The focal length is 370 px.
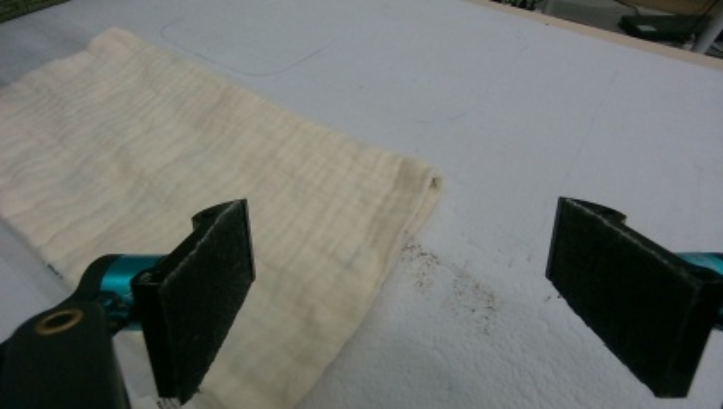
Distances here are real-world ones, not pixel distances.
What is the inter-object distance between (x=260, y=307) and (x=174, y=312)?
0.09 meters

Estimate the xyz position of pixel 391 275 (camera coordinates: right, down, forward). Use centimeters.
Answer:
(1.4, 3.2, 16.7)

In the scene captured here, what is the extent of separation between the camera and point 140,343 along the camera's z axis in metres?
0.14

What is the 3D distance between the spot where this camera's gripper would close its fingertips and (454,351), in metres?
0.07

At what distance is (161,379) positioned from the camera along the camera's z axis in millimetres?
65

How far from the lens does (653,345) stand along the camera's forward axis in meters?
0.07

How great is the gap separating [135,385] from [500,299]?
14.2cm

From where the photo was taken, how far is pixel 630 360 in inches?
2.83

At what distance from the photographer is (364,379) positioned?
0.14 meters

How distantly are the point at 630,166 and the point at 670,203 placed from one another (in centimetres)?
3.0

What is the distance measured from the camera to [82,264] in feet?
0.55

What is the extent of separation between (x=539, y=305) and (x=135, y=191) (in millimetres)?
208

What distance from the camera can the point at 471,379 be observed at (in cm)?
13.8

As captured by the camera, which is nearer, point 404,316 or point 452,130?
point 404,316

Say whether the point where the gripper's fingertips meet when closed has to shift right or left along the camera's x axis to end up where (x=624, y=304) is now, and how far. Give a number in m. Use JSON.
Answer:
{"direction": "right", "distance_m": 0.043}

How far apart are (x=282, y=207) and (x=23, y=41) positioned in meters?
0.30

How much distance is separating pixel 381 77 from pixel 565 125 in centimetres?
13.0

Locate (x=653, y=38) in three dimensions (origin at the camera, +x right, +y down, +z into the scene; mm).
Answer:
(1348, -763, 1694)

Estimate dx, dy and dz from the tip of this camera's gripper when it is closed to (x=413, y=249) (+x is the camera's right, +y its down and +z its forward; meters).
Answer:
(0.016, 0.015, 0.063)

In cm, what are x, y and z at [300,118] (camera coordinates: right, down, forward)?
(-3.9, -5.6, 24.1)

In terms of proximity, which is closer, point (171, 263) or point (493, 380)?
point (171, 263)

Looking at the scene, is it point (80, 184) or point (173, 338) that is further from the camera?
point (80, 184)

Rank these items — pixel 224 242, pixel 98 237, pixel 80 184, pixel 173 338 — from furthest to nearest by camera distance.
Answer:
pixel 80 184, pixel 98 237, pixel 224 242, pixel 173 338

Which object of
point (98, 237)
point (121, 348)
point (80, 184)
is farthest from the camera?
point (80, 184)

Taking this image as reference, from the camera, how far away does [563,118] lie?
0.800ft

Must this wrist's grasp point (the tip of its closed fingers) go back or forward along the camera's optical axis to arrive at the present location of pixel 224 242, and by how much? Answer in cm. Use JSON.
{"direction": "back", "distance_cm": 2.6}

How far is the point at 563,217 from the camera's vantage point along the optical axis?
0.302 feet
